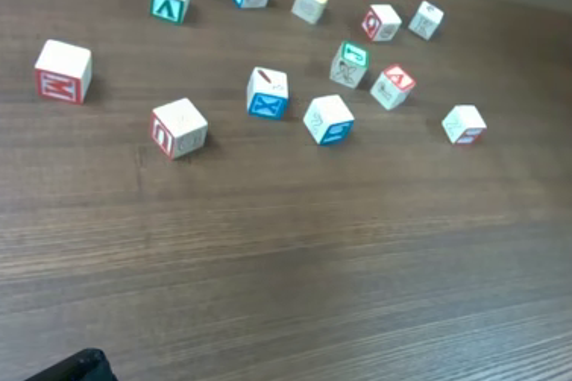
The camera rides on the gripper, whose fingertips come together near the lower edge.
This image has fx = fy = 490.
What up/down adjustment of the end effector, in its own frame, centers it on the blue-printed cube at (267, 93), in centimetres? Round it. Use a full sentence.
In the end effector's frame, the vertical correction needed to align with the blue-printed cube at (267, 93) is 3 cm down.
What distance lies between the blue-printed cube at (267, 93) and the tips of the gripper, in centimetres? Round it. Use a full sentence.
The blue-printed cube at (267, 93) sits 36 cm from the gripper's fingertips.
